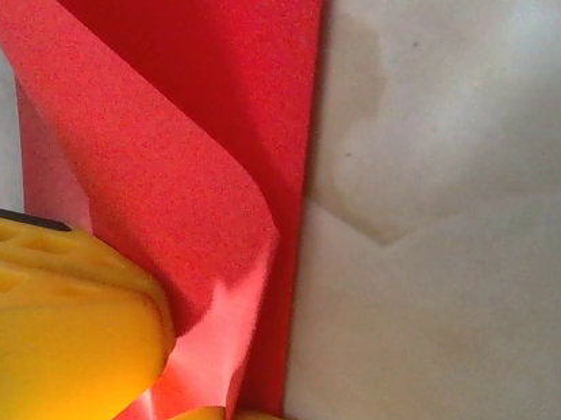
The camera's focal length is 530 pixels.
The spot at (383, 127) and the spot at (61, 312): distance, in centimetres? No need to be exact.
5 cm.
Looking at this photo, what's the depth of the spot at (98, 134), in centimetres? No need to be exact.
10 cm.
the depth at the spot at (61, 312), in centimetres? No need to be exact.
8 cm.
Which object lies further away from the lens, the spot at (383, 127) or the spot at (191, 366)?
The spot at (191, 366).
the depth at the spot at (193, 187), in centimetres? No need to be exact.
8 cm.
What's the distance to the spot at (162, 201) from the camera position, in centimetres? No need to be exact.
9 cm.
Could you estimate how far the spot at (64, 79) is from the camera, in centimetres? No need to be exact.
10 cm.
